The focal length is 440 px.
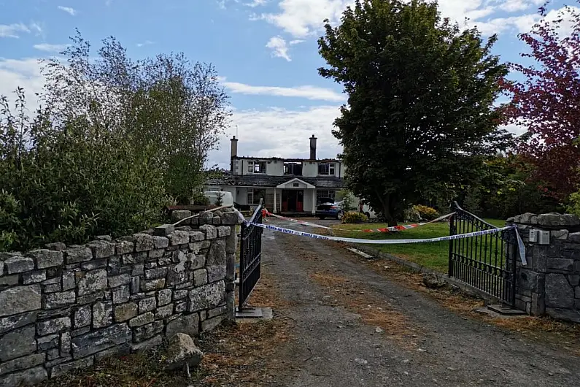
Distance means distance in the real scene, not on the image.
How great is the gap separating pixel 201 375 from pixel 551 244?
17.2ft

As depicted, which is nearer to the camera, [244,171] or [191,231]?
[191,231]

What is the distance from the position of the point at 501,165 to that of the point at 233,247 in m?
13.7

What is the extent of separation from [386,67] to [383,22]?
5.98 ft

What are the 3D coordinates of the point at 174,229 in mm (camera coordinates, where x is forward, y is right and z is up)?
(5504, -1427, -447)

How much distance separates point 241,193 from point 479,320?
35839 millimetres

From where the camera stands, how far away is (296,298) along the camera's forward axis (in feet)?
25.2

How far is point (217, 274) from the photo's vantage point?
593 centimetres

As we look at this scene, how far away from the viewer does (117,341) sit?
4.54 m

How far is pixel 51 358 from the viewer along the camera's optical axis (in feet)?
12.9

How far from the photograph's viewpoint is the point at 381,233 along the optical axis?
19.1 m

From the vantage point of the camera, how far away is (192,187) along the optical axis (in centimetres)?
1572

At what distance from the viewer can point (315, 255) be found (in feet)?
43.7

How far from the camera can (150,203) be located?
599 centimetres

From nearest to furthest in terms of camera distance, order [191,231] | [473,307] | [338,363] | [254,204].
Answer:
[338,363], [191,231], [473,307], [254,204]

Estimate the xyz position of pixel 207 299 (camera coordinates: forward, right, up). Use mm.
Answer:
(5766, -1069, -1367)

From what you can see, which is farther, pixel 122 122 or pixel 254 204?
pixel 254 204

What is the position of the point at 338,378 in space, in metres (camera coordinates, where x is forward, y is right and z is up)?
(4.39, 0.48, -1.82)

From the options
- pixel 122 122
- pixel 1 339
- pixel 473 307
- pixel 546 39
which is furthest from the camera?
pixel 122 122

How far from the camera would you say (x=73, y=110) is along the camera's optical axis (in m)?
12.9

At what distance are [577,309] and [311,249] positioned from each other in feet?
30.3

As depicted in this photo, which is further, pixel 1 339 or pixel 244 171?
pixel 244 171

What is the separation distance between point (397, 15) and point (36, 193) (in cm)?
1433
